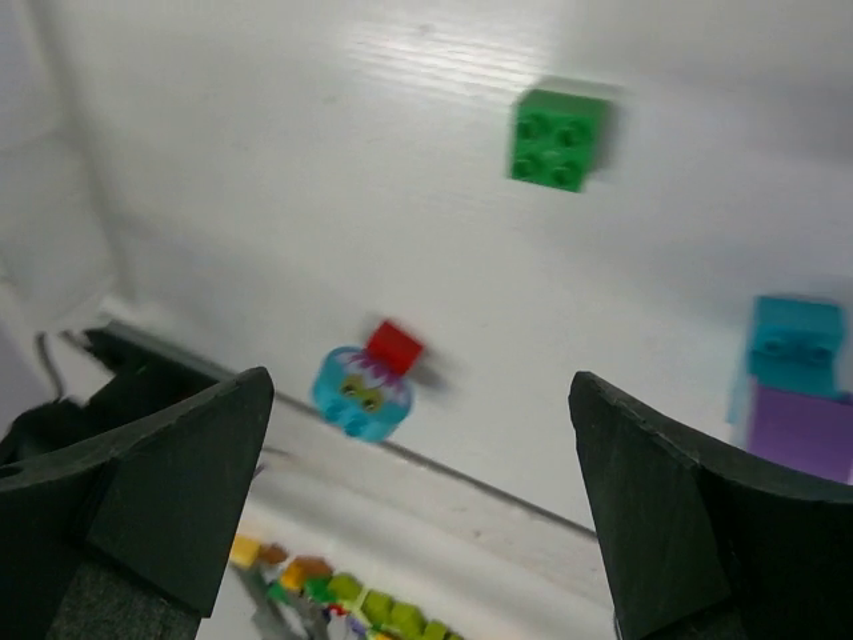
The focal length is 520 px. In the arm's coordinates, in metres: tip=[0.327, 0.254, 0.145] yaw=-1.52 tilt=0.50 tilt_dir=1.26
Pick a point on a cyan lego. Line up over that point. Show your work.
Cyan lego: at (356, 392)
Going straight down, the gripper lands at: (555, 196)
Error right in the image ≈ -0.092 m
Error up in the image ≈ -0.133 m
Image right, in the arm's axes = (cos(yaw), sin(yaw)) = (cos(-1.52), sin(-1.52)) = (0.051, -0.999)
Image up, in the arm's axes = (-sin(yaw), cos(yaw)) = (0.999, 0.051)
Move = error right × image right + error up × image up = -0.092 × (0.051, -0.999) + (-0.133) × (0.999, 0.051) = (-0.138, 0.085) m
Target = tip + move = (0.327, 0.254) + (-0.138, 0.085) = (0.189, 0.339) m
Distance to move = √((-0.138)² + 0.085²) = 0.162 m
Lined up already (within 0.02 m)? 0.162 ≥ 0.02, so no
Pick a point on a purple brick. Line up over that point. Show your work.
Purple brick: at (797, 432)
Going straight down, the gripper lands at: (555, 196)
Error right in the image ≈ 0.109 m
Error up in the image ≈ -0.035 m
Image right, in the arm's axes = (cos(yaw), sin(yaw)) = (cos(-1.52), sin(-1.52)) = (0.051, -0.999)
Image up, in the arm's axes = (-sin(yaw), cos(yaw)) = (0.999, 0.051)
Move = error right × image right + error up × image up = 0.109 × (0.051, -0.999) + (-0.035) × (0.999, 0.051) = (-0.029, -0.111) m
Target = tip + move = (0.327, 0.254) + (-0.029, -0.111) = (0.298, 0.143) m
Distance to move = √((-0.029)² + (-0.111)²) = 0.115 m
Lined up already (within 0.02 m)? 0.115 ≥ 0.02, so no
